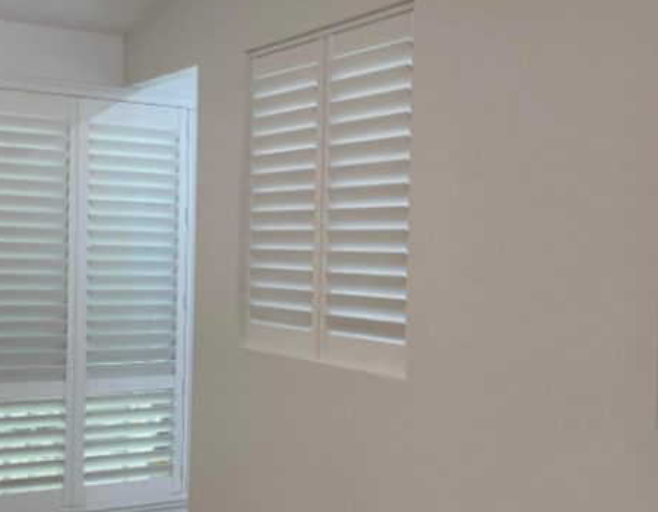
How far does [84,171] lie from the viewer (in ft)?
14.6

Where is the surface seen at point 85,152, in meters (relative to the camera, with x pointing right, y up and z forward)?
(-1.04, 0.44, 4.45)

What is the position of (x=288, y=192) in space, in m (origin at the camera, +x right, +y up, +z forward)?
(-0.13, 0.21, 3.39)

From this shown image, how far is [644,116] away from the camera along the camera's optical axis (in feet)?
6.85

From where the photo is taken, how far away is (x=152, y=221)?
181 inches

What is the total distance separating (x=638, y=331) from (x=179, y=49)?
98.5 inches

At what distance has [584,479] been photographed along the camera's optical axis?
7.29 ft

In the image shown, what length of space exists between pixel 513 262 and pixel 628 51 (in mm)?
560

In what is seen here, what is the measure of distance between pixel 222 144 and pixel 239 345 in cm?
73

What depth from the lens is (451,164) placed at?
2.63 meters

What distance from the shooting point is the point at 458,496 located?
102 inches

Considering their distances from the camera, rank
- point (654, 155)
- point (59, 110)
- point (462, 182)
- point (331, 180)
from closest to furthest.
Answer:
point (654, 155), point (462, 182), point (331, 180), point (59, 110)

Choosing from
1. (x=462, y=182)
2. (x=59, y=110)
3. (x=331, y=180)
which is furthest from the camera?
(x=59, y=110)

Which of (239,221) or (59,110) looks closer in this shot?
(239,221)

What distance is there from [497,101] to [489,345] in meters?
0.59

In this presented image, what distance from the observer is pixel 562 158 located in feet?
7.51

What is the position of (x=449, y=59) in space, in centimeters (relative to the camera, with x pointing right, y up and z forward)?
(31, 51, 265)

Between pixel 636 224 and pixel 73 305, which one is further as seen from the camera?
pixel 73 305

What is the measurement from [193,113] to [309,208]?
1615mm

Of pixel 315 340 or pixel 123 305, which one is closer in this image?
pixel 315 340

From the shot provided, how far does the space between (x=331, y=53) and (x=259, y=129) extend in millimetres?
486

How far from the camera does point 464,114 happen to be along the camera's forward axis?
2588 mm

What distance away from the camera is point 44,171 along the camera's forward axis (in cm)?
436
